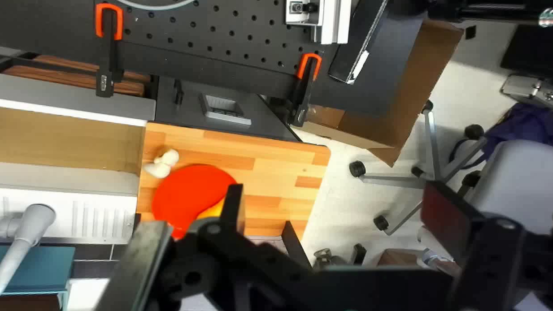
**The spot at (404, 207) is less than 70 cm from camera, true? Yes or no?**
no

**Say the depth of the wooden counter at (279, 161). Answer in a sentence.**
Looking through the camera, the wooden counter at (279, 161) is about 70.2 cm away.

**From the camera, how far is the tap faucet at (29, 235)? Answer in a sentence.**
The tap faucet at (29, 235) is at a depth of 54.4 cm.

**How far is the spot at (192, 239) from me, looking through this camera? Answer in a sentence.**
The distance from the camera to the spot at (192, 239) is 11.5 cm.

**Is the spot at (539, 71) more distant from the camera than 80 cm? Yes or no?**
yes

